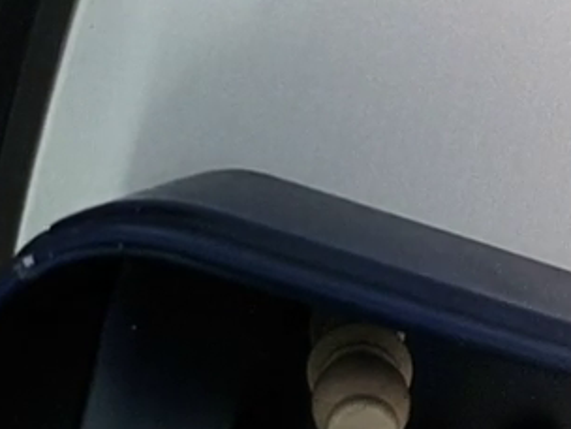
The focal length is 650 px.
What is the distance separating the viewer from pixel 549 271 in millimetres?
98

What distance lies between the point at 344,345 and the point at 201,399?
4.2 centimetres

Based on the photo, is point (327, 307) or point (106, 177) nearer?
point (327, 307)

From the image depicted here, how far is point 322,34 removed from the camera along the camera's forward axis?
0.354 ft

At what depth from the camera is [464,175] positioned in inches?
4.30

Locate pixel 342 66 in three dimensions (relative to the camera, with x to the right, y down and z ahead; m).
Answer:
(0.010, -0.025, 0.108)

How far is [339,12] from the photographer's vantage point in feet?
0.351

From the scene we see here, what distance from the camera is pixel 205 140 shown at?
4.39 inches

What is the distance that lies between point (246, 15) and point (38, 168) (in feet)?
0.155

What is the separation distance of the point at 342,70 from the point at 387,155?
1.6 centimetres

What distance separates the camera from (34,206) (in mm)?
115

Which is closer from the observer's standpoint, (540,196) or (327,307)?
(327,307)

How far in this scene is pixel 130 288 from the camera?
0.114 meters

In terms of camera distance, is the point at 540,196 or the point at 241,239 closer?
the point at 241,239

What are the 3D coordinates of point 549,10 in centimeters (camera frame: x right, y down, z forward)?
(4.7, -3.6, 10.4)

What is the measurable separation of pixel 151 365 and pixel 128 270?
0.019 metres

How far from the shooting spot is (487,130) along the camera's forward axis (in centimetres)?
10.8

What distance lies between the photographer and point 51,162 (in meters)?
0.113

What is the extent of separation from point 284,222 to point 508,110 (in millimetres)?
61

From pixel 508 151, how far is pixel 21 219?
0.292 ft

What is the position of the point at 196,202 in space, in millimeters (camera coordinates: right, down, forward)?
(-9, -1, 62)
